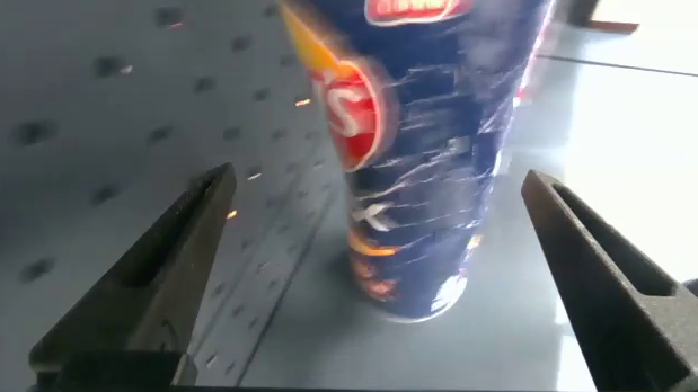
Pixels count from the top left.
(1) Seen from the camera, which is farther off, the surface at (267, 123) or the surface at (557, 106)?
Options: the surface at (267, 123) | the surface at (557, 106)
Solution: the surface at (557, 106)
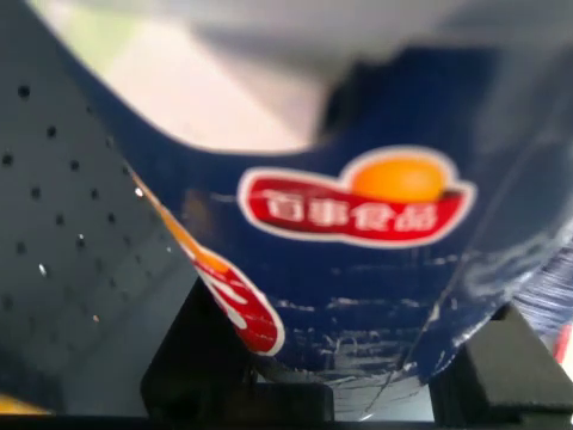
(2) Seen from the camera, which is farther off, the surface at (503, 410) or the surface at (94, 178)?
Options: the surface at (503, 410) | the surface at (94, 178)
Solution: the surface at (94, 178)
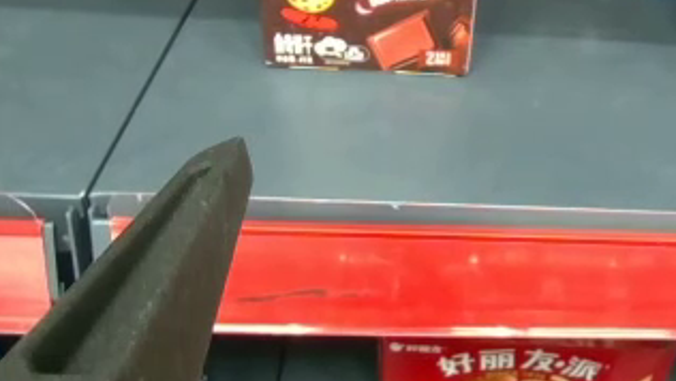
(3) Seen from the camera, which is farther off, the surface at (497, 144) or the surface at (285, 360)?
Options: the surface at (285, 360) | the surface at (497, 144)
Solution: the surface at (285, 360)
